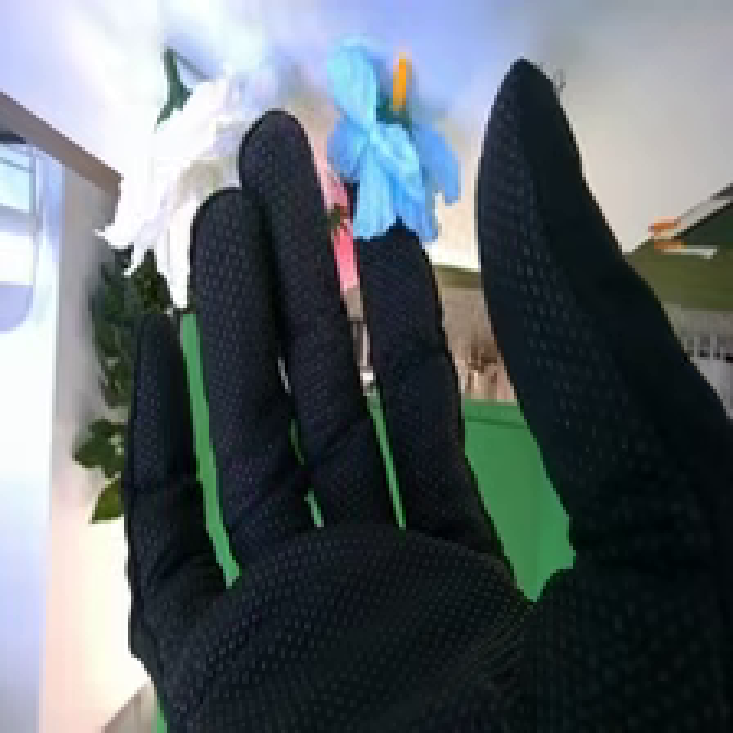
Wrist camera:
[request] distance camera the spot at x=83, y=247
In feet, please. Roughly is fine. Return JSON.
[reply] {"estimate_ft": 8}
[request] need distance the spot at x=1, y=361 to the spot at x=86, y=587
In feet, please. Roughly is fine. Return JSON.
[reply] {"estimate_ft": 3}
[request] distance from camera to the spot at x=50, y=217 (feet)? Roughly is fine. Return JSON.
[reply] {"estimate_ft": 8}
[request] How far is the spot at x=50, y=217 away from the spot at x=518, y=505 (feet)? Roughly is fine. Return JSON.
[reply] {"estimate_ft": 10}
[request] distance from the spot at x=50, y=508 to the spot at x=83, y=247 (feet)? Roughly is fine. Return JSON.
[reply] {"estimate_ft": 3}
